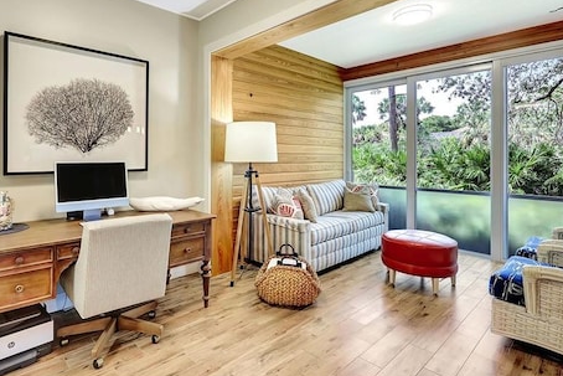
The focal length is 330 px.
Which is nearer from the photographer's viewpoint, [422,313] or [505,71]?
[422,313]

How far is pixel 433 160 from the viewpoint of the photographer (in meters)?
4.64

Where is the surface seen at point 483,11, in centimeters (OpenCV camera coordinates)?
(196, -176, 338)

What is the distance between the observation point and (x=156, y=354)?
2051mm

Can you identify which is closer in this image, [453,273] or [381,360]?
[381,360]

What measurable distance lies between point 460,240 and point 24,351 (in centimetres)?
469

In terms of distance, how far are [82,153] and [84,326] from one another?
4.19 ft

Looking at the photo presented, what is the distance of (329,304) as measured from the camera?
289cm

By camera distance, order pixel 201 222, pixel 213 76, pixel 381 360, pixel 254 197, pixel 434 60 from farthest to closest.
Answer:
pixel 434 60, pixel 254 197, pixel 213 76, pixel 201 222, pixel 381 360

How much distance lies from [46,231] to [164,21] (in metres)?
2.17

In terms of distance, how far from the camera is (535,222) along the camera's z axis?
161 inches

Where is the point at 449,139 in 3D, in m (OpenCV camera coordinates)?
(2.11, -0.65, 4.49)

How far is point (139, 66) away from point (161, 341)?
87.7 inches

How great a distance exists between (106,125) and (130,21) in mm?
997

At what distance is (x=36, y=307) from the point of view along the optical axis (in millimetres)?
2023

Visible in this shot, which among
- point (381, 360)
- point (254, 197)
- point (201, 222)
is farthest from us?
point (254, 197)

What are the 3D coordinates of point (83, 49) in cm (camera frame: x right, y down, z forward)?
(-159, -112, 234)

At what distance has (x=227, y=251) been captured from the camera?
3.50 metres

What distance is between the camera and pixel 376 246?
4.47 metres

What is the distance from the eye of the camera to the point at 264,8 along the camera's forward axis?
2.60 m

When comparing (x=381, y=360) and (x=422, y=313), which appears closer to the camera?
(x=381, y=360)

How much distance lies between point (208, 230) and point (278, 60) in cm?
256

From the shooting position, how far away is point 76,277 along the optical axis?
6.05 feet
